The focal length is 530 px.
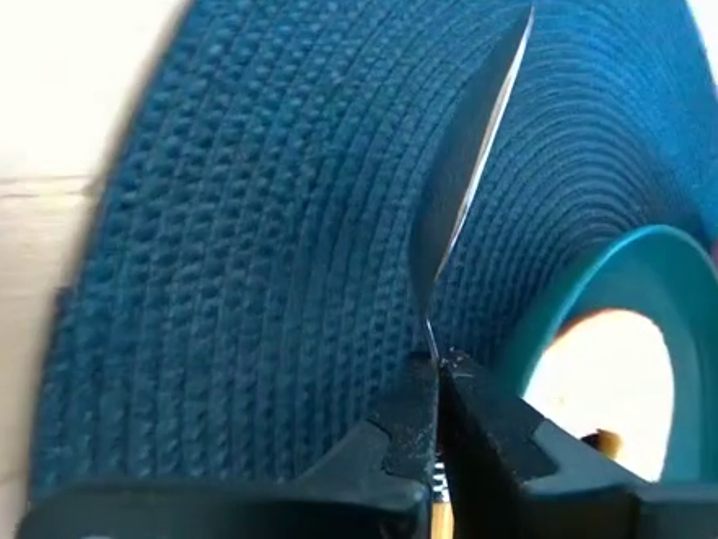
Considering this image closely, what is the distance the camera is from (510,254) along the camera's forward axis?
172mm

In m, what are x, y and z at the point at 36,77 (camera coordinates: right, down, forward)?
(-0.056, -0.033, 0.094)

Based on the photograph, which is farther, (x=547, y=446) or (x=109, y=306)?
(x=109, y=306)

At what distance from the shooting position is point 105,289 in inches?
3.87

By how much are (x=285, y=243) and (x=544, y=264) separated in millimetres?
103

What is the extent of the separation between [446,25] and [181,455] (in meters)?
0.135

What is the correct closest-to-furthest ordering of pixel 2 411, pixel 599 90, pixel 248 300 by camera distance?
pixel 2 411 → pixel 248 300 → pixel 599 90

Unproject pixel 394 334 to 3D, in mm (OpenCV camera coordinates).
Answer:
(10, 18, 142)

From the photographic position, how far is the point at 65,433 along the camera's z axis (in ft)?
0.315

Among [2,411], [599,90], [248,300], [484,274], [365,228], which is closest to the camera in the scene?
[2,411]

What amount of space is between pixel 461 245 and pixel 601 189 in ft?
0.297

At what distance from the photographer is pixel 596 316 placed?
0.551 feet

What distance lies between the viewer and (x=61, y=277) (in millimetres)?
96

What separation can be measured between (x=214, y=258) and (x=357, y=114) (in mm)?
53

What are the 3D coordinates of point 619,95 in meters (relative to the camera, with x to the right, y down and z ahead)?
(0.111, -0.074, 0.220)

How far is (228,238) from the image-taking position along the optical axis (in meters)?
0.114

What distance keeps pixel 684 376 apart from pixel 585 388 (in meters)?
0.101

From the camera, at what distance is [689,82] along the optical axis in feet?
0.880

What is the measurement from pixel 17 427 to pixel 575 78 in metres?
0.203

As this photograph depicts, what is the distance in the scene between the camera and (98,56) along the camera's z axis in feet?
0.328

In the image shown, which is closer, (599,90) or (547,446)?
(547,446)

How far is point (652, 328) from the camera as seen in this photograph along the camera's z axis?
19.0cm
